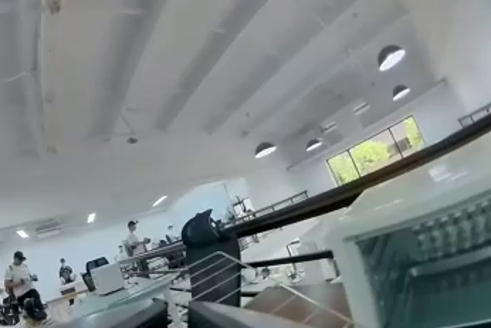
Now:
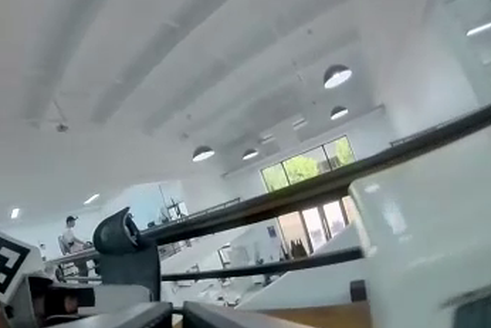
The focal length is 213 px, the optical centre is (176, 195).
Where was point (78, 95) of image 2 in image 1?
[142, 109]
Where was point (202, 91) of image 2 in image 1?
[257, 88]
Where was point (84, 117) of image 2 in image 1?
[148, 127]
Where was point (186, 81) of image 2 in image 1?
[240, 81]
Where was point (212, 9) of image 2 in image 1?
[255, 9]
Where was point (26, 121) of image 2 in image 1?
[97, 137]
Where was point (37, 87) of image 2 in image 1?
[105, 106]
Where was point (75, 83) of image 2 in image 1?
[138, 98]
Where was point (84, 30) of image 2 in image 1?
[140, 51]
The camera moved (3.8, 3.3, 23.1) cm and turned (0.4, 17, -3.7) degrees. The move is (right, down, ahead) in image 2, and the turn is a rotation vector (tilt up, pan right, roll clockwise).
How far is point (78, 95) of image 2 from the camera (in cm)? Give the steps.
Same point in image 1: (142, 109)
Lens distortion: too large to triangulate
Depth ~ 341.3 cm
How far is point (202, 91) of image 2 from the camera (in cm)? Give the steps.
Same point in image 1: (257, 88)
Lens distortion: too large to triangulate
Depth ~ 423.5 cm
